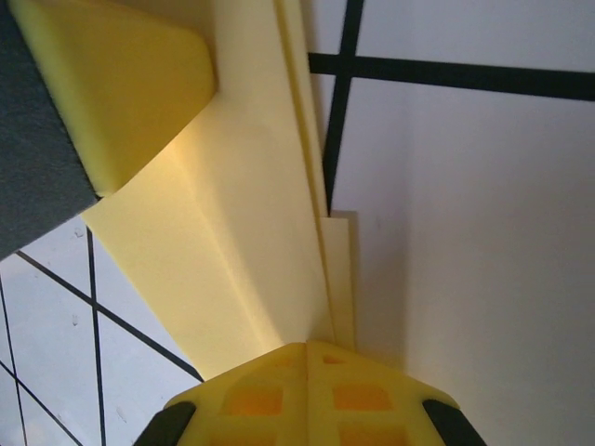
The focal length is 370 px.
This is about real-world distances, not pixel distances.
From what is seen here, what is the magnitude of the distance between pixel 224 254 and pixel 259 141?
0.033 meters

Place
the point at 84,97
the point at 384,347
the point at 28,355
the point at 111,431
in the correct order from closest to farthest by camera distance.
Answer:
the point at 84,97
the point at 384,347
the point at 111,431
the point at 28,355

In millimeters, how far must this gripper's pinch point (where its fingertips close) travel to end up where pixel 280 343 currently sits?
8

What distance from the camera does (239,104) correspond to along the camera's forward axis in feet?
0.284

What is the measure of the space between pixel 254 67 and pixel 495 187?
56mm

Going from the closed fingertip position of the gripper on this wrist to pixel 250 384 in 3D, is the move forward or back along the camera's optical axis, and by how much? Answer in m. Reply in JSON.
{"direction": "back", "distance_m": 0.022}

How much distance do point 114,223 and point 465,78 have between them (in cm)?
11.6

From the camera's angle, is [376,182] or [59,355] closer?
[376,182]

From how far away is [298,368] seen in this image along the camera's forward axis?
0.076m

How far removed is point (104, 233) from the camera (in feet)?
0.438

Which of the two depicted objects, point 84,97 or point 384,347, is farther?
point 384,347

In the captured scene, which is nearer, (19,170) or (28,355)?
(19,170)

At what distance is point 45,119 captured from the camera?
0.062 metres

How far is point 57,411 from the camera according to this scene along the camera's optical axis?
207 mm

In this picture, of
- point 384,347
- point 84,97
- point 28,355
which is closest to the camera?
point 84,97

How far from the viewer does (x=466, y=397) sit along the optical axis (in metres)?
0.075

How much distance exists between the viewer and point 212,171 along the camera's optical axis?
0.313ft

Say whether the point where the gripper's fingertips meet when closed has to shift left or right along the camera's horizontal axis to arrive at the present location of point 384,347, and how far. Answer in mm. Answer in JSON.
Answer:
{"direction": "right", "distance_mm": 18}

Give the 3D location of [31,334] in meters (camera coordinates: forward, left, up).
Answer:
(0.203, 0.149, -0.060)

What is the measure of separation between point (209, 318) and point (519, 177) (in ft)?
0.290

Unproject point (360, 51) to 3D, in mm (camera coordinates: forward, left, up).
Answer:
(71, -12, 34)

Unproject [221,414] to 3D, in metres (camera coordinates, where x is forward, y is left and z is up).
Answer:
(0.061, 0.013, -0.031)

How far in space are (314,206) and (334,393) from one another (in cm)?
3.8

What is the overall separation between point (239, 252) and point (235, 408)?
1.57 inches

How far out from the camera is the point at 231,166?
92 millimetres

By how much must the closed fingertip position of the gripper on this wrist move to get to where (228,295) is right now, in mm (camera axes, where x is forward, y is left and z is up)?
(11, 22, 15)

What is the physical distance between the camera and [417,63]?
2.61 inches
